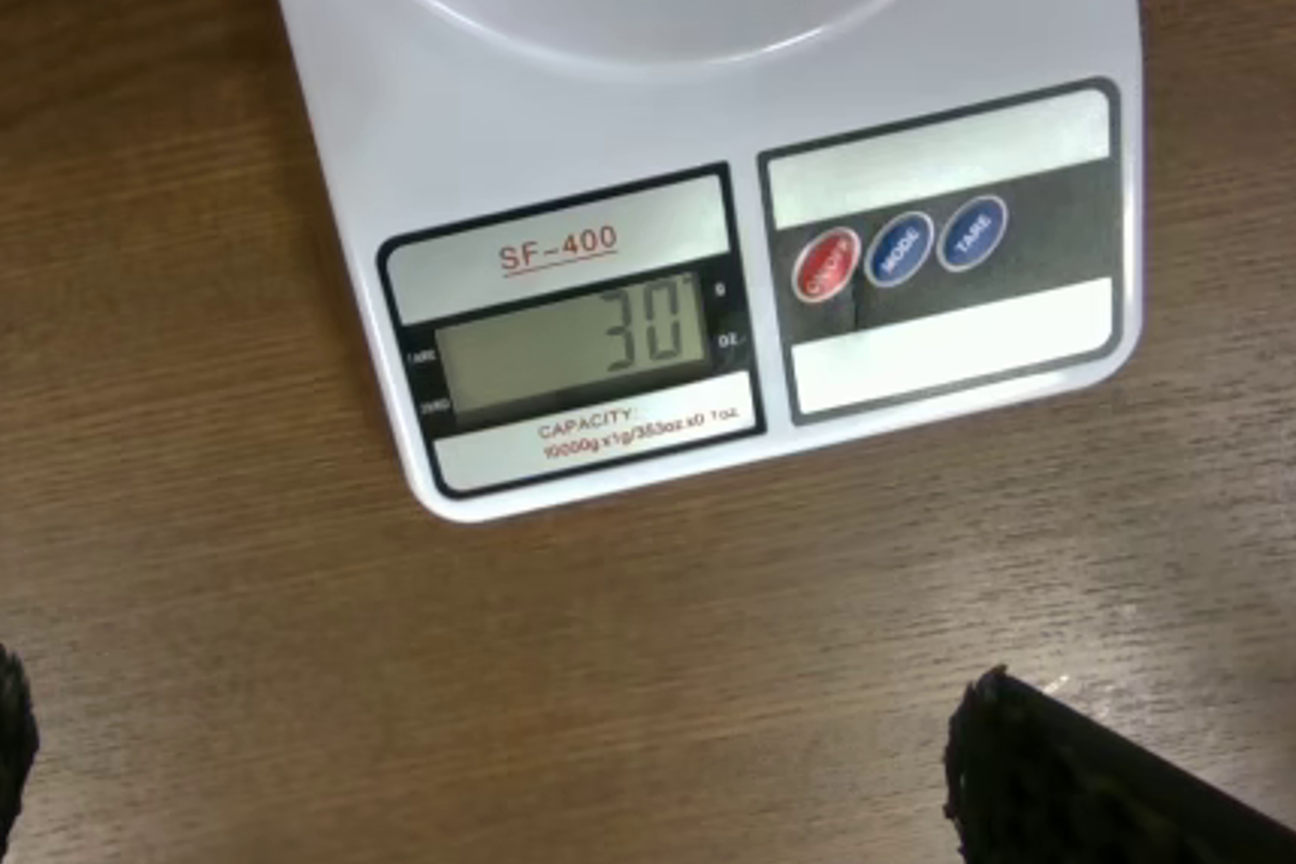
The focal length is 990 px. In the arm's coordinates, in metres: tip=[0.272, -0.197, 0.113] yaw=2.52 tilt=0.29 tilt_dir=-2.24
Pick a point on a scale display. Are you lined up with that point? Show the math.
Scale display: pixel (611, 336)
Spot straight below the gripper: (499, 454)
Offset right in the image ≈ 0.022 m
Offset up in the image ≈ 0.024 m
Image right, in the arm's axes = (cos(yaw), sin(yaw)) = (cos(2.52), sin(2.52)) = (-0.813, 0.582)
Image up, in the arm's axes = (-sin(yaw), cos(yaw)) = (-0.582, -0.813)
Move = offset right × image right + offset up × image up = 0.022 × (-0.813, 0.582) + 0.024 × (-0.582, -0.813) = (-0.032, -0.007) m
Goal = tip + move = (0.272, -0.197) + (-0.032, -0.007) = (0.240, -0.204) m
Distance to move = √((-0.032)² + (-0.007)²) = 0.033 m
Lined up (within 0.02 m)? 0.033 ≥ 0.02, so no
